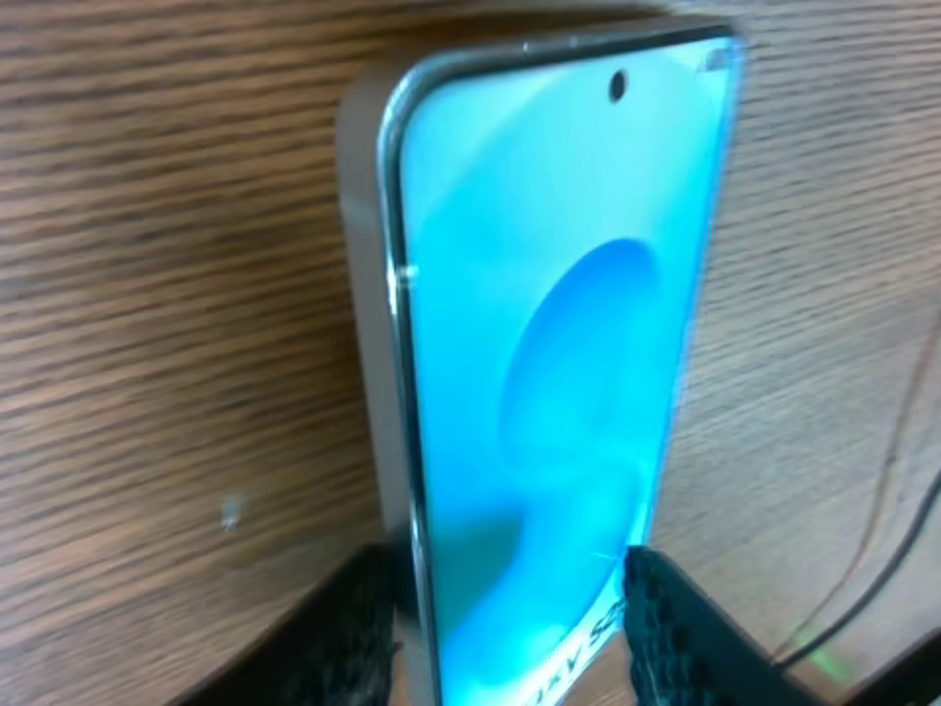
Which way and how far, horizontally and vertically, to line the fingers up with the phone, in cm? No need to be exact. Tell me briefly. Getting the TCP in line with the phone takes 0 cm right and 6 cm up.
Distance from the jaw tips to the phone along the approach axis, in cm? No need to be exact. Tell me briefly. Along the gripper's pointing direction, the phone lies ahead of the fingertips by 1 cm.
